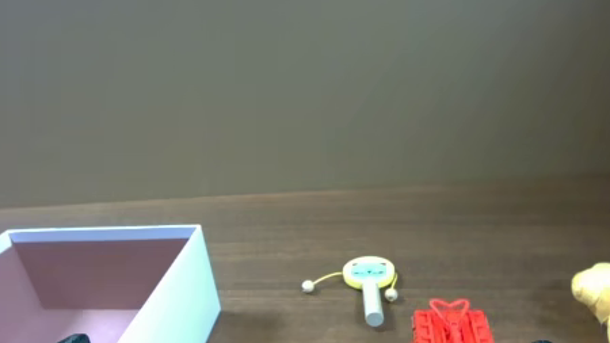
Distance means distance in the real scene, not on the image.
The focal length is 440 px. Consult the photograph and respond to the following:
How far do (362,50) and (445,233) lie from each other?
0.803ft

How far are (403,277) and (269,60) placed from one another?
0.317 m

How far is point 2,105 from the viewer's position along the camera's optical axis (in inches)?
24.76

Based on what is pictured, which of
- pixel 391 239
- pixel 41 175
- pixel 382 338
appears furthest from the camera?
pixel 41 175

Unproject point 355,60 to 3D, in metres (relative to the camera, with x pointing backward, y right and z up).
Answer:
(-0.559, 0.064, 0.139)

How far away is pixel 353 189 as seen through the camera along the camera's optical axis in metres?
0.626

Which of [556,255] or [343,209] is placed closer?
[556,255]

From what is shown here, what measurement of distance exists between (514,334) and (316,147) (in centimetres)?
35.2

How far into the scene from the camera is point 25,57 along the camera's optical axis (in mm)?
597

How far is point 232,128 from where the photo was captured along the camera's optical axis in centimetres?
61.0

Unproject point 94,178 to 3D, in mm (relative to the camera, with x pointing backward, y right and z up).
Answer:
(-663, -314, -11)

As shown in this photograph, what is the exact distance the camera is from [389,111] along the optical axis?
1.908ft

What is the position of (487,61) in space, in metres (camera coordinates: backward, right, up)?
(-0.544, 0.226, 0.136)

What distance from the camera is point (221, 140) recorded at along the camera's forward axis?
0.619 metres

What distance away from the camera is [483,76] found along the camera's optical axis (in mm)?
553

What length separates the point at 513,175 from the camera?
60.2 cm

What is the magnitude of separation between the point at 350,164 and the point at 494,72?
0.715 feet

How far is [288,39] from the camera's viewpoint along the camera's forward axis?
1.825 ft

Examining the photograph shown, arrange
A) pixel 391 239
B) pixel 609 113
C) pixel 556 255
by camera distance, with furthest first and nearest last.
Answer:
1. pixel 609 113
2. pixel 391 239
3. pixel 556 255

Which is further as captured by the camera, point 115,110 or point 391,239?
point 115,110

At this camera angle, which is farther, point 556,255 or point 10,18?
point 10,18

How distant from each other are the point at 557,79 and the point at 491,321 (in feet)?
1.145

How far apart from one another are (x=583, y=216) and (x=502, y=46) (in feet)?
0.732
